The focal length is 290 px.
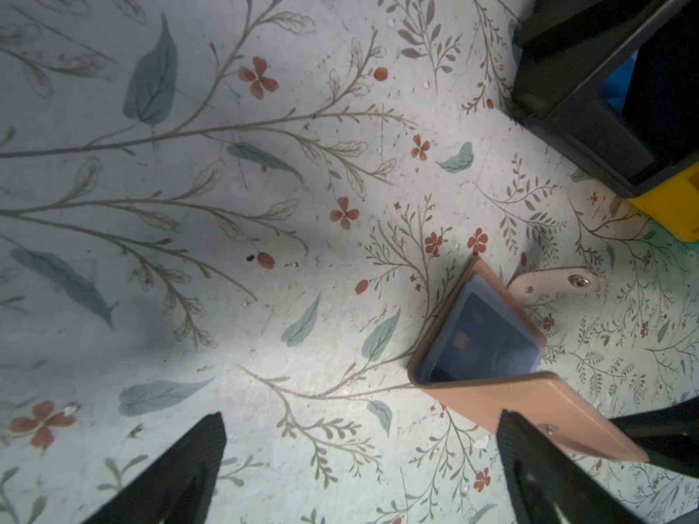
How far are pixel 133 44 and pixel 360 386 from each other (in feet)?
0.532

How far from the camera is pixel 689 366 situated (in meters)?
0.373

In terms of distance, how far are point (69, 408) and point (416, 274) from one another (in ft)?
0.503

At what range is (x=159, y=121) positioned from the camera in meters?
0.106

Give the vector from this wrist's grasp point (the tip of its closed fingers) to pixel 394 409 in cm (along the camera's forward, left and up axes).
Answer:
(7.4, -2.3, -2.9)

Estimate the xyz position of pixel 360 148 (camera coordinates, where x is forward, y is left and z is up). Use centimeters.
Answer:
(14.0, -0.6, 5.1)

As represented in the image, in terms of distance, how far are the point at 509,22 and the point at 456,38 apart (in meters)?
0.044

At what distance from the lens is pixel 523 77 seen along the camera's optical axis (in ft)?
0.558

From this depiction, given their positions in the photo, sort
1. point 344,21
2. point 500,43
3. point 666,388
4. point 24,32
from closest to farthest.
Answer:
point 24,32, point 344,21, point 500,43, point 666,388

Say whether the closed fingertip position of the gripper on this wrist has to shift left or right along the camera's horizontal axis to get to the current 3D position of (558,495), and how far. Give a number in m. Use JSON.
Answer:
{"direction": "right", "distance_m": 0.045}

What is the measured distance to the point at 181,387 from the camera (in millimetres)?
121

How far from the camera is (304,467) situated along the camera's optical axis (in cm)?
14.9

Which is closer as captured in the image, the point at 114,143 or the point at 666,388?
the point at 114,143

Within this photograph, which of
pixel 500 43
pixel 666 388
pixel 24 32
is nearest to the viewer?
pixel 24 32

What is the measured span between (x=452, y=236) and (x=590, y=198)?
147mm

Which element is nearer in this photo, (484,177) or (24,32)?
(24,32)

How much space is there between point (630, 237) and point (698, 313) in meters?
0.230

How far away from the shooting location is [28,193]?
95 millimetres

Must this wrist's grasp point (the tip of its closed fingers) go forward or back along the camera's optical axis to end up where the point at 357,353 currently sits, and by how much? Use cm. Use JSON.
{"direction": "forward", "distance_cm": 5.9}

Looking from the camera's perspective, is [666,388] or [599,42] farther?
[666,388]

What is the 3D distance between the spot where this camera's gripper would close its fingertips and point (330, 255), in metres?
0.071

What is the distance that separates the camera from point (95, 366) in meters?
0.108

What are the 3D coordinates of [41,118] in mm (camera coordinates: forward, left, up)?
(94, 95, 41)

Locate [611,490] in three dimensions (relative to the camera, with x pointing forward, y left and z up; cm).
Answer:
(31.6, -29.2, -23.8)

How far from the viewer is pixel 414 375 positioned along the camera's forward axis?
16.7 cm

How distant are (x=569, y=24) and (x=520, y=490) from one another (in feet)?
0.634

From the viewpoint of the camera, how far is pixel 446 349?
0.582ft
